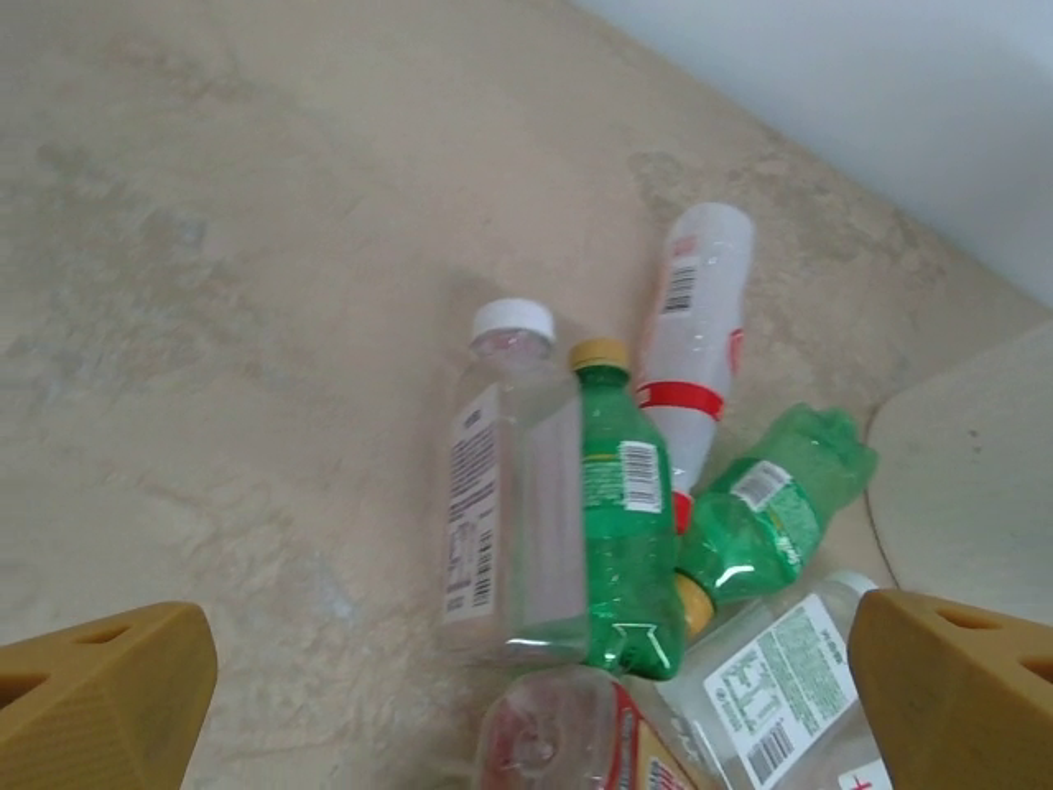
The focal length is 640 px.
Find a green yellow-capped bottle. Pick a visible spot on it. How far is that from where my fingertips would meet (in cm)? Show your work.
Where the fingertips would meet: at (525, 625), depth: about 9.4 cm
Green yellow-capped bottle: at (626, 519), depth: about 27.1 cm
Forward = object depth - fingertip depth = 27.1 - 9.4 = 17.7 cm
Right of the fingertips: about 4.4 cm
Down from the fingertips: about 2.0 cm
Distance = sqrt(forward^2 + right^2 + down^2) = sqrt(17.7^2 + 4.4^2 + 2.0^2) = 18.3 cm
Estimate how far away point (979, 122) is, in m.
0.568
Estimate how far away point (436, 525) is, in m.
0.293
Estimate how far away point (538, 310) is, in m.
0.301
